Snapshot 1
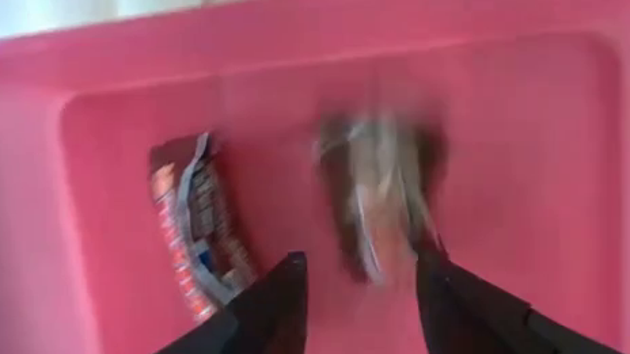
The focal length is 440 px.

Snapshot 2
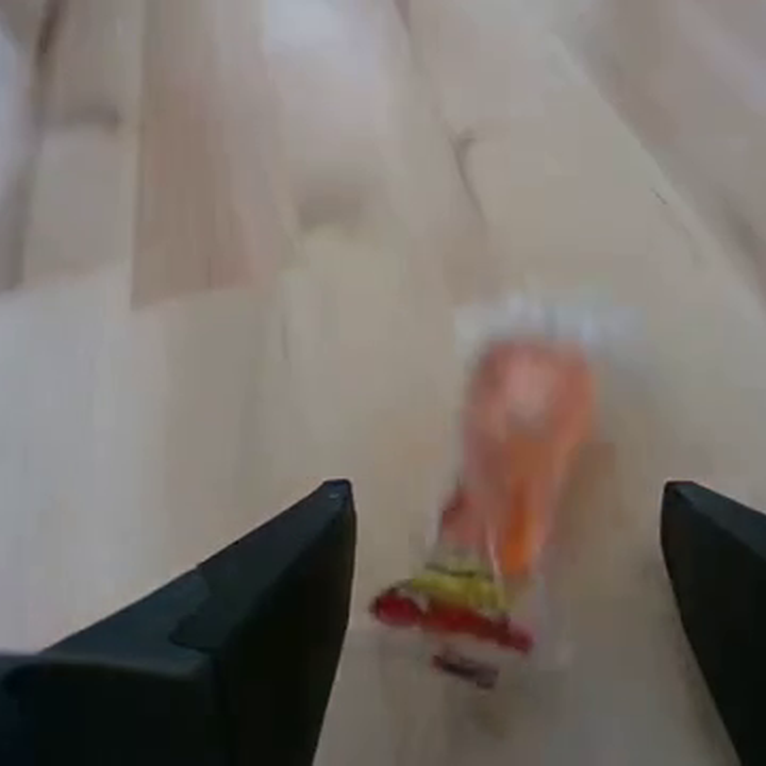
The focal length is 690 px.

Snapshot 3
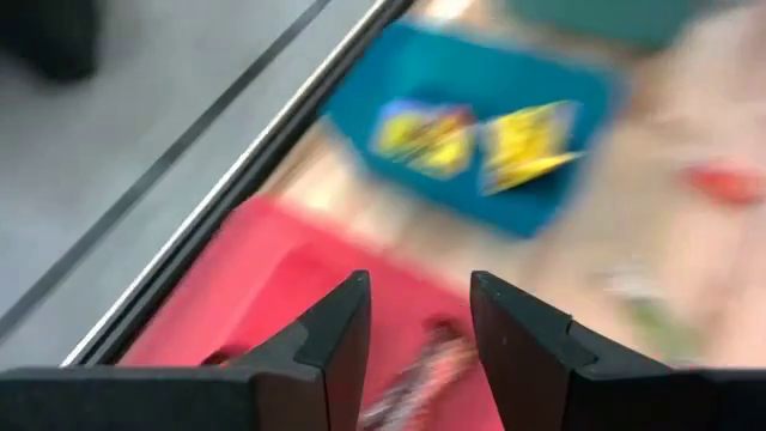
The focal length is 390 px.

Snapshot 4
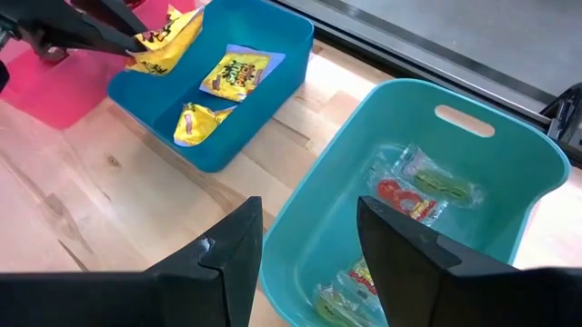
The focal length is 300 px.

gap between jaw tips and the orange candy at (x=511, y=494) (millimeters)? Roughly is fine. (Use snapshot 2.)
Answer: 6 mm
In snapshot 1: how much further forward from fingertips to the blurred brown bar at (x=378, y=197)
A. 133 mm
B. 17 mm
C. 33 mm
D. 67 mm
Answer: D
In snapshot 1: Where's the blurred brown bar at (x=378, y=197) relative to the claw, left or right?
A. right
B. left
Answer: A
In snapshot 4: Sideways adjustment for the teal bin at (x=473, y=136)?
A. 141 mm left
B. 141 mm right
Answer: B
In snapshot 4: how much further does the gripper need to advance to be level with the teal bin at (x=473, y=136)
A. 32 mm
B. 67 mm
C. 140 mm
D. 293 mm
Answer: C
